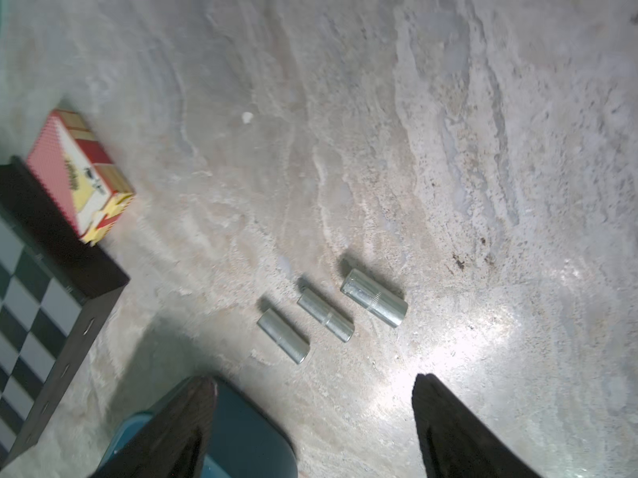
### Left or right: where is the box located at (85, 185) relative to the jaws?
left

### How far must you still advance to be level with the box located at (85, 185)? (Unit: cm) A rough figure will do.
about 17 centimetres

